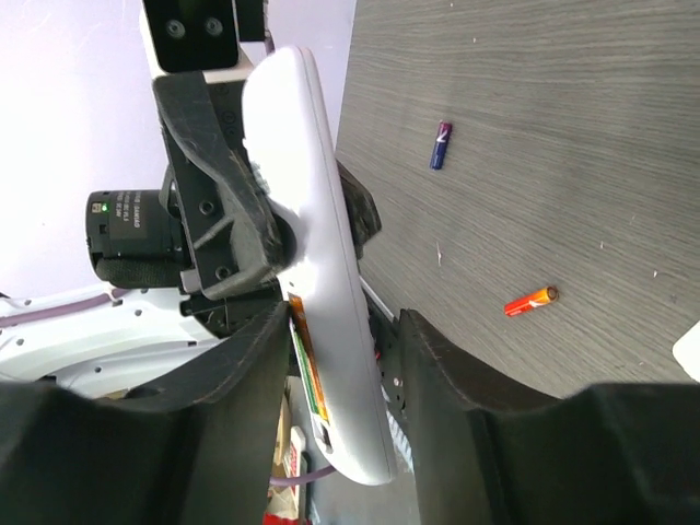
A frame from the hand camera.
Prompt: How far off is the spot at (x=665, y=46) from whoever took this picture? Answer in a sentence.
Response: Along the camera's viewing axis, the spot at (x=665, y=46) is 21.8 cm out.

Prompt: dist the spot at (x=643, y=235) to the spot at (x=341, y=76)? Answer in a sentence.
Response: A string stretched from the spot at (x=643, y=235) to the spot at (x=341, y=76) would measure 51.0 cm.

Prompt: depth check: the spot at (x=341, y=76) beyond the spot at (x=170, y=405)?
Response: yes

Prompt: Estimate, in the real 3D scene, the distance from the spot at (x=665, y=46) to the spot at (x=124, y=41). Answer in a sentence.
Response: Between the spot at (x=665, y=46) and the spot at (x=124, y=41), the distance is 59.1 cm.

Prompt: Where along the depth axis is the spot at (x=644, y=120), counting from the camera? Tell me briefly.
Response: The camera depth at the spot at (x=644, y=120) is 22.8 cm.

Prompt: Report the depth value at the spot at (x=265, y=413). Answer in a sentence.
Response: In camera coordinates, the spot at (x=265, y=413) has a depth of 9.3 cm.

Prompt: Who's closer to the camera, the spot at (x=124, y=41) or the spot at (x=643, y=235)? Answer in a sentence.
Response: Looking at the spot at (x=124, y=41) and the spot at (x=643, y=235), what sits nearer the lens is the spot at (x=643, y=235).

